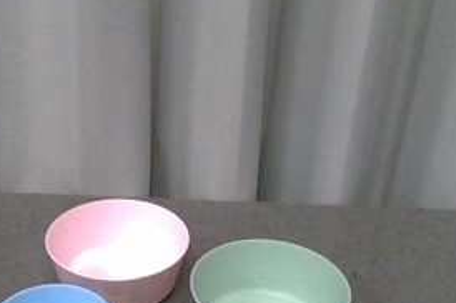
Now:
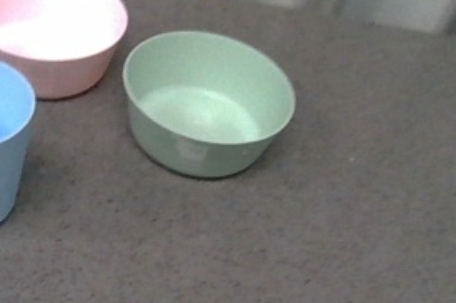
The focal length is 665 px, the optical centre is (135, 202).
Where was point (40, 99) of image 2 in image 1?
out of view
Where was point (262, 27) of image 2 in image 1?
[315, 226]
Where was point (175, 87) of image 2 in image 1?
[239, 291]
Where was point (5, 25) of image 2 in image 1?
[83, 253]
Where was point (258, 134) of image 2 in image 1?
out of view
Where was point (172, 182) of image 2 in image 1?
out of view
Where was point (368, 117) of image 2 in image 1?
[430, 298]
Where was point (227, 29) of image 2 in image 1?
[282, 231]
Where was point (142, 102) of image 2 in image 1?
out of view
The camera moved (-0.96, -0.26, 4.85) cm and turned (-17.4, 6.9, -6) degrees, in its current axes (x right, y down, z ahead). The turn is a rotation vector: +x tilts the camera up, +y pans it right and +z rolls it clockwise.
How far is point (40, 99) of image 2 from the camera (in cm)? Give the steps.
In image 1: out of view, so can't triangulate
Depth ≈ 48.0 cm
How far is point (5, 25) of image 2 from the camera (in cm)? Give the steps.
In image 1: (83, 253)
Lens distortion: small
Corrected for the turn = (83, 253) rotated by (17.4, -6.9, 6) degrees = (4, 37)
Disparity in y = 37 − 25 = 12 px
Pixels from centre = 37 − 202 = -165 px
Depth = (focal length × move down − pixels from centre × move ahead) ÷ disparity = (665 × (-0.26) − (-165) × 4.85) ÷ 12 = (-172.9 − (-800.25)) ÷ 12 = 627.35 ÷ 12 = 52.3 cm
